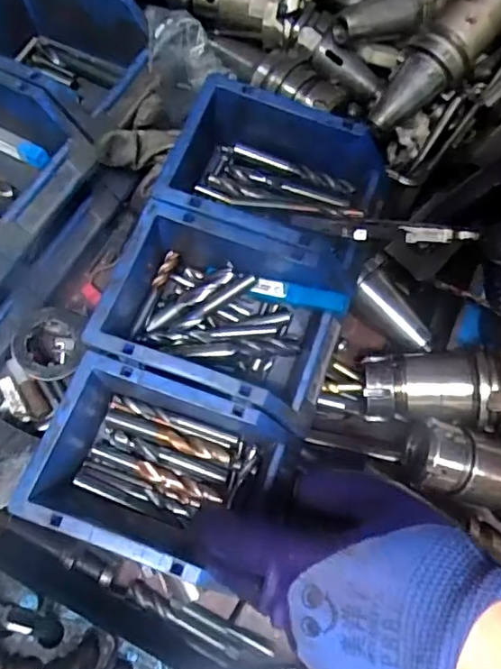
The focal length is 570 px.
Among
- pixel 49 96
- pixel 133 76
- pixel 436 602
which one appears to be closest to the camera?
pixel 436 602

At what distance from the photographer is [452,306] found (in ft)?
1.54

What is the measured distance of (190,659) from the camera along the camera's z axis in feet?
1.26

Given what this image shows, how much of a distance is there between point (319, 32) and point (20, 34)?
260mm

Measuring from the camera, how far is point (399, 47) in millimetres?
501

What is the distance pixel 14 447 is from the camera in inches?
16.06

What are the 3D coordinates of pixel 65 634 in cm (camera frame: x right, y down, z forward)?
(-11.4, 18.4, 35.3)

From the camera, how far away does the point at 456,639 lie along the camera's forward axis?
8.81 inches

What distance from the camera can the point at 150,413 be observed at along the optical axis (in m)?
0.41

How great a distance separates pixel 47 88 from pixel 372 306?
0.943 feet

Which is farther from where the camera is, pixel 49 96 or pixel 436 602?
pixel 49 96

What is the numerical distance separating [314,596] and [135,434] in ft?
0.63

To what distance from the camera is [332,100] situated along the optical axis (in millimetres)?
448

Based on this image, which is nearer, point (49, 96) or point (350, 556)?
point (350, 556)

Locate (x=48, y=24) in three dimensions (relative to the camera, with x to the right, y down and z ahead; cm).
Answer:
(-17.4, -26.7, 47.6)

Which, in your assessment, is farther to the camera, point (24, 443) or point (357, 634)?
point (24, 443)

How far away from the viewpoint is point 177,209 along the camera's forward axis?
367 millimetres

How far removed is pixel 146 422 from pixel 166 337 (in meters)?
0.07

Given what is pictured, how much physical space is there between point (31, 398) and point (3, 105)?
0.729ft

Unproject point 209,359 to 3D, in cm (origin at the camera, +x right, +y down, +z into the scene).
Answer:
(-2.9, 1.7, 39.4)

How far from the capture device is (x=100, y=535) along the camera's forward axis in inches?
12.85

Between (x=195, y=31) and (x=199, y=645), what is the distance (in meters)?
0.44

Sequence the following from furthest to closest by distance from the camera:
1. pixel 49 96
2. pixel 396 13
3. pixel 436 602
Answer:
pixel 396 13, pixel 49 96, pixel 436 602
